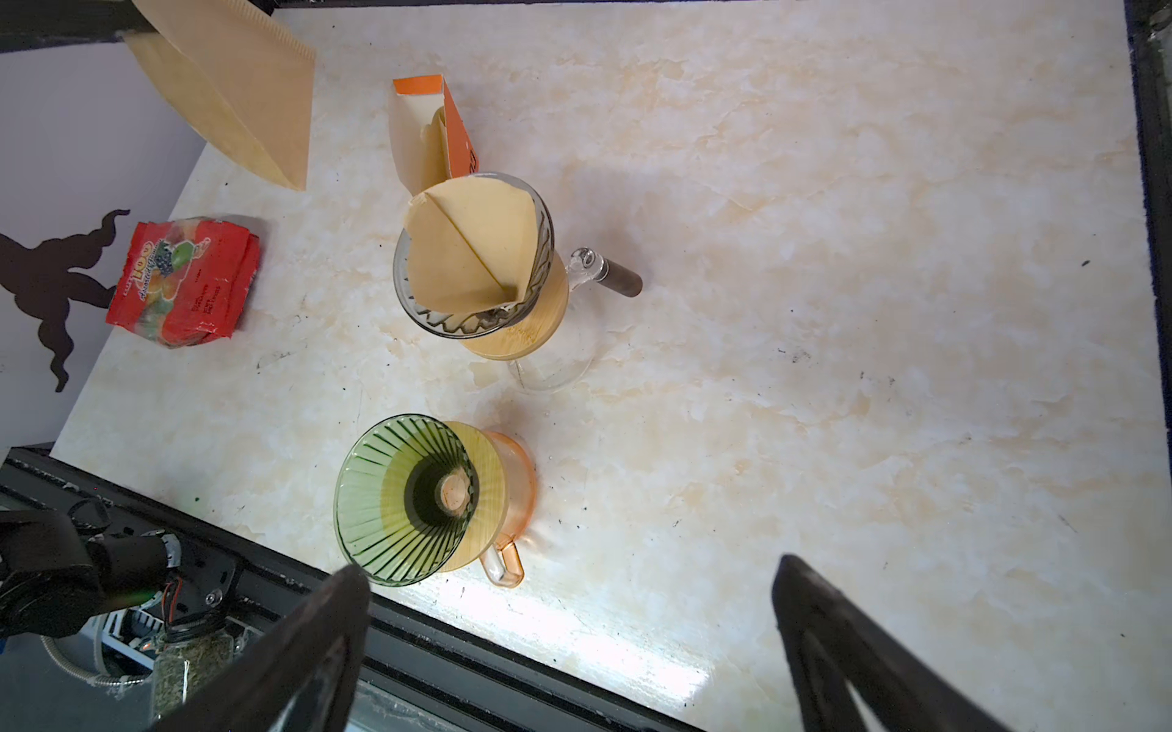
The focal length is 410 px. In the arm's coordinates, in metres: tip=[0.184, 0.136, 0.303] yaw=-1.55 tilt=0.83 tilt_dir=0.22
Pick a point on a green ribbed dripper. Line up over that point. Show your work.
Green ribbed dripper: pixel (405, 494)
Where the gripper would land: (637, 523)
Error right in the picture: about -0.165 m
Error up in the picture: about 0.023 m
Picture right, in the arm's axes = (cos(yaw), sin(yaw)) = (cos(-1.55), sin(-1.55)) = (0.021, -1.000)
Picture up, in the arm's axes = (-sin(yaw), cos(yaw)) = (1.000, 0.021)
Move = error right * picture right + error up * picture up = -0.165 * (0.021, -1.000) + 0.023 * (1.000, 0.021) = (0.020, 0.165) m
Goal = tip + move = (0.184, 0.136) + (0.020, 0.165) = (0.204, 0.301) m
Distance to move = sqrt(0.020^2 + 0.165^2) = 0.166 m
Lined up to begin with (within 0.02 m)? 0.166 >= 0.02, so no
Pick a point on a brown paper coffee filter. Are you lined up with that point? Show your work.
Brown paper coffee filter: pixel (226, 62)
Where the gripper would land: (637, 523)
Error right in the picture: about -0.188 m
Error up in the picture: about 0.227 m
Picture right, in the arm's axes = (cos(yaw), sin(yaw)) = (cos(-1.55), sin(-1.55)) = (0.021, -1.000)
Picture up, in the arm's axes = (-sin(yaw), cos(yaw)) = (1.000, 0.021)
Move = error right * picture right + error up * picture up = -0.188 * (0.021, -1.000) + 0.227 * (1.000, 0.021) = (0.223, 0.193) m
Goal = tip + move = (0.184, 0.136) + (0.223, 0.193) = (0.407, 0.329) m
Distance to move = sqrt(0.223^2 + 0.193^2) = 0.295 m
Lined up (within 0.02 m)? 0.295 >= 0.02, so no
